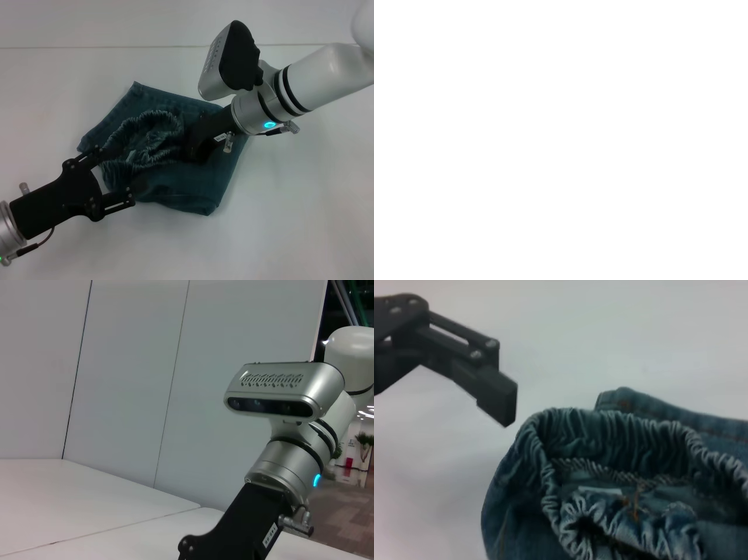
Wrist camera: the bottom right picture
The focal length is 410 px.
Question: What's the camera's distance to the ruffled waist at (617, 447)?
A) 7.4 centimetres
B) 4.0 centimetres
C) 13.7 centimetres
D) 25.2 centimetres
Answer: D

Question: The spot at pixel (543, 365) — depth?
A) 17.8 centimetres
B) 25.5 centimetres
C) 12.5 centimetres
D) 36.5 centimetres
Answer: D

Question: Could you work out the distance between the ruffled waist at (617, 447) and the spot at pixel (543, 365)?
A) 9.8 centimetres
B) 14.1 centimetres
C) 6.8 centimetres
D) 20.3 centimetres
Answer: B

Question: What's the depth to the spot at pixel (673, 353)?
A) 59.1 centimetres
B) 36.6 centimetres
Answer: B

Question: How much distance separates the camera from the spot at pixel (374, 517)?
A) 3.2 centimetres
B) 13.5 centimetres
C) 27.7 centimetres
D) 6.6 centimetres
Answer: C

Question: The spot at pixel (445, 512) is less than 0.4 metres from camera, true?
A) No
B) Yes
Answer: B

